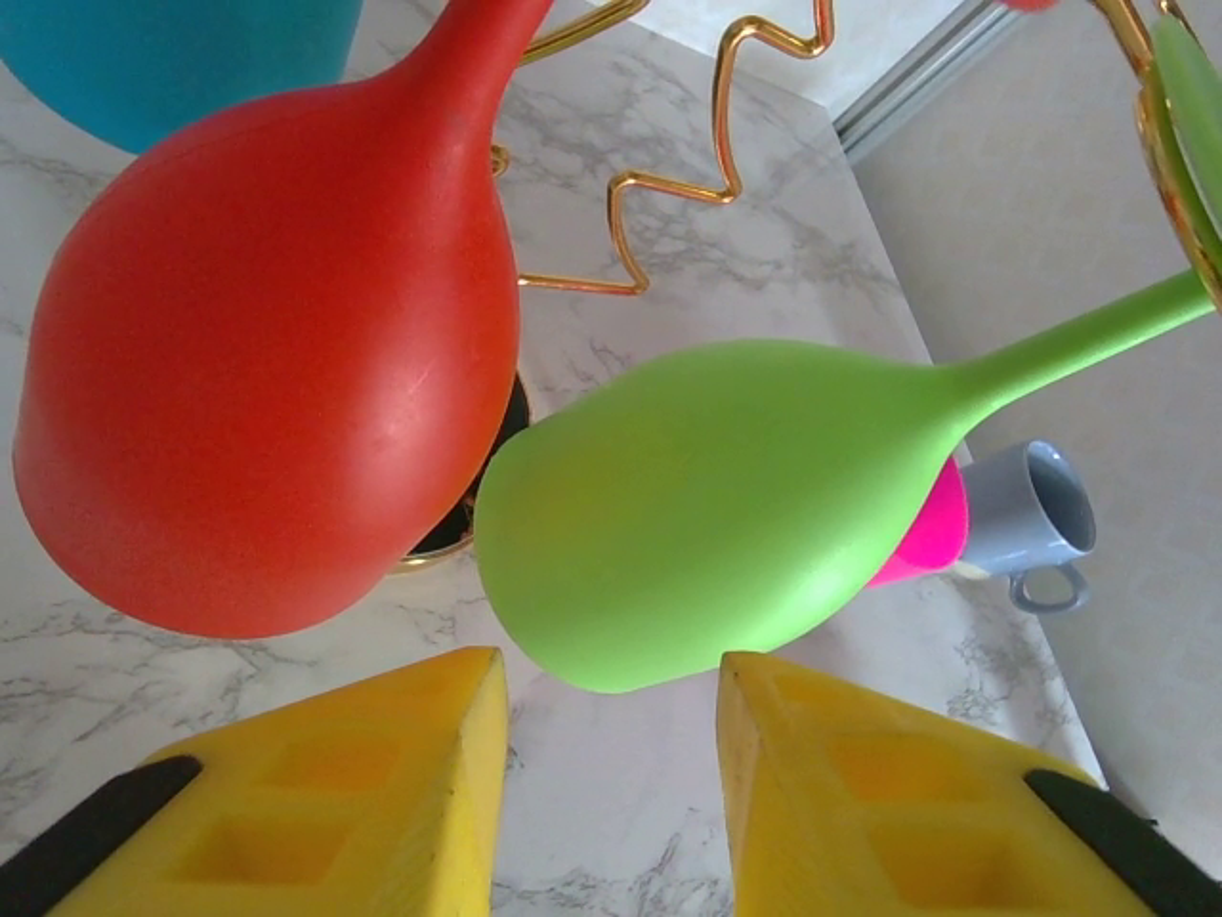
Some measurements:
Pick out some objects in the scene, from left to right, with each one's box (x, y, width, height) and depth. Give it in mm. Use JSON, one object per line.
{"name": "blue cup", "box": [0, 0, 361, 153], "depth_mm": 168}
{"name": "pink cup", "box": [867, 458, 101, 130], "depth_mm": 292}
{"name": "blue-gray mug", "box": [955, 439, 141, 174], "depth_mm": 513}

